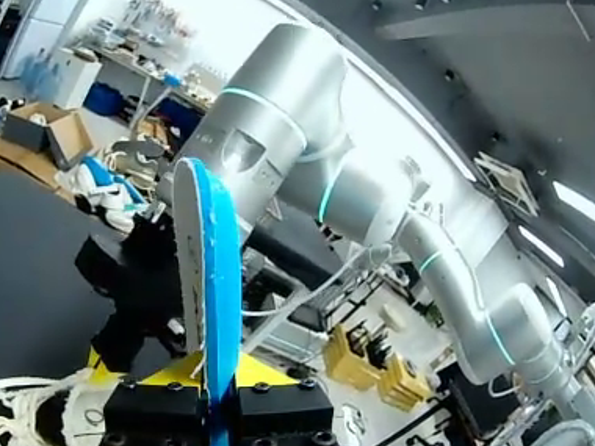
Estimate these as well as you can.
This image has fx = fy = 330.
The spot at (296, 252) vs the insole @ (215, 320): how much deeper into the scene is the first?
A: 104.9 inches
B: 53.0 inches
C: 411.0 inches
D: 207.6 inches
B

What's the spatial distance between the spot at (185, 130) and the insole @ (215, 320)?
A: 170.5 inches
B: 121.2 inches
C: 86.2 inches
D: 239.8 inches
A

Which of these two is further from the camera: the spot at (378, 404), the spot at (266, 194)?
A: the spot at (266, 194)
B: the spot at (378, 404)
B

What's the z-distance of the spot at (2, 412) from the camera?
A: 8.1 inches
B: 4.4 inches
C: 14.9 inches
A

